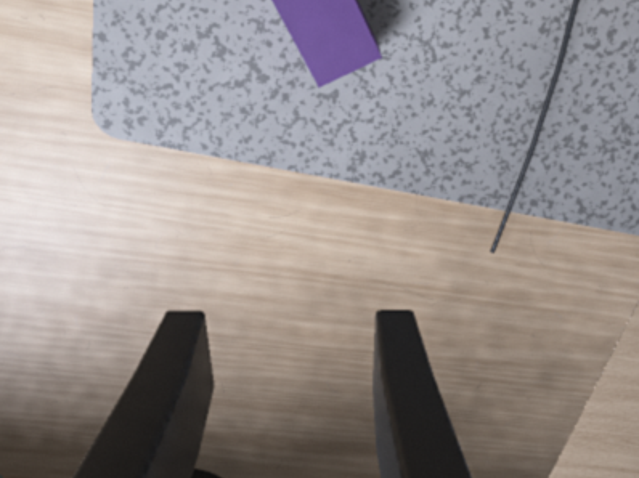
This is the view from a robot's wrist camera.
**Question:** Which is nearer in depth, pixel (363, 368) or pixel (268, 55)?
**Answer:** Pixel (268, 55).

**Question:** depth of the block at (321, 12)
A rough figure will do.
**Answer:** Approximately 13 inches.

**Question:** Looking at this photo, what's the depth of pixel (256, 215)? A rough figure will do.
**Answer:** Approximately 16 inches.

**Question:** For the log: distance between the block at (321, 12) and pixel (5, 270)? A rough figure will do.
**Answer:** Approximately 11 inches.

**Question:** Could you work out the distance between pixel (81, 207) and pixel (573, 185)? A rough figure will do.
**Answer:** Approximately 13 inches.

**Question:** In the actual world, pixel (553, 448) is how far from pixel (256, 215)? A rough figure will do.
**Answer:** Approximately 13 inches.

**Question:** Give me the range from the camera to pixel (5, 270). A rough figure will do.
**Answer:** Approximately 18 inches.

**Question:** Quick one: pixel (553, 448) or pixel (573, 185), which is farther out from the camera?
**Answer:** Pixel (553, 448).

